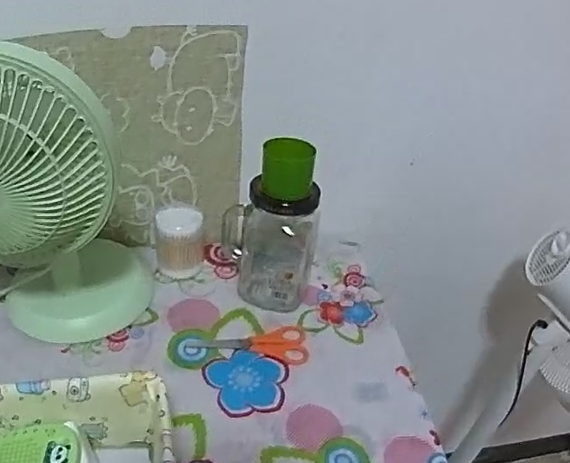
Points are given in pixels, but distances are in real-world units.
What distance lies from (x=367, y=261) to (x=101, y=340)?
404 mm

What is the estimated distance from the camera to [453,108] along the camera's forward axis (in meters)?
0.666

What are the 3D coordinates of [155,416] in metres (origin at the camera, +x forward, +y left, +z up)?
(0.370, 0.095, -0.136)

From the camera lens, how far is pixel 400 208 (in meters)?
0.738

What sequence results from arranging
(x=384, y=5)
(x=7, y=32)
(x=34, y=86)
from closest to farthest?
(x=34, y=86)
(x=7, y=32)
(x=384, y=5)

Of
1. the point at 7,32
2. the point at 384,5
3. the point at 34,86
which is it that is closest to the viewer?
the point at 34,86

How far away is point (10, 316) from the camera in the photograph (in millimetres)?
539

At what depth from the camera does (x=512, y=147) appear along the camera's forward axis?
2.347 ft

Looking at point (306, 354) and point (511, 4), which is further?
point (511, 4)

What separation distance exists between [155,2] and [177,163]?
0.655 ft

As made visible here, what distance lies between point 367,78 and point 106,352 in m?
0.434

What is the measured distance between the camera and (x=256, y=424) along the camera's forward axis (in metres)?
0.466

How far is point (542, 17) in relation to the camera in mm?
613

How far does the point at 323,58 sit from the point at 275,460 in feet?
1.429

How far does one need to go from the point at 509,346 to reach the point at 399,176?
46.9cm

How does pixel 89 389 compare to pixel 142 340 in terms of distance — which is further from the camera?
pixel 142 340

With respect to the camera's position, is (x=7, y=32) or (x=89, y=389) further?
(x=7, y=32)

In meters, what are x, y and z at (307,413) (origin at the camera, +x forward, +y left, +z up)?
(0.483, -0.024, -0.169)

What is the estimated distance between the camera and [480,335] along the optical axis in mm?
924

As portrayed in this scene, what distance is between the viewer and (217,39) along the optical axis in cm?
56.4

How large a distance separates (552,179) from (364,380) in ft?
1.548

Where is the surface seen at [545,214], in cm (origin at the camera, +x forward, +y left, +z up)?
(79.4, -42.1, 4.6)

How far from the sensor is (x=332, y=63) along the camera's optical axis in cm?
60.6
